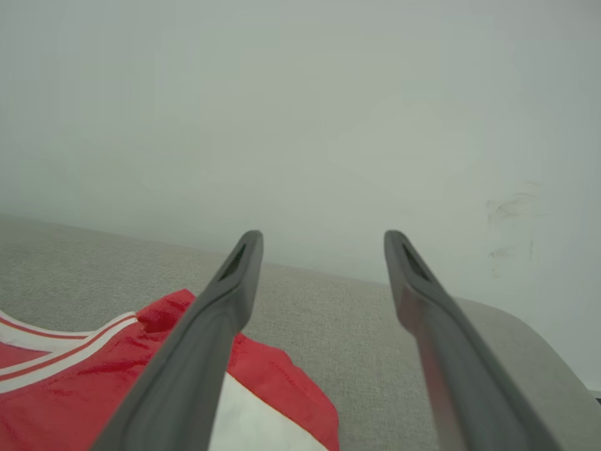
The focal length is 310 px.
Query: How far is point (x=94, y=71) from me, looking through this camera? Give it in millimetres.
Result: Looks like 558 millimetres.
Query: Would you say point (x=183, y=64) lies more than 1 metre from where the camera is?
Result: no
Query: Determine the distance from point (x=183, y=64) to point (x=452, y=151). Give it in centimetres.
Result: Roughly 49.9 centimetres.
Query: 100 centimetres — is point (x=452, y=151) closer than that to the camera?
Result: yes
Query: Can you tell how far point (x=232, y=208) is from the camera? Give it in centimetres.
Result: Depth: 61.8 centimetres.
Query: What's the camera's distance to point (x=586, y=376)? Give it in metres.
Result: Estimated at 0.677 metres.
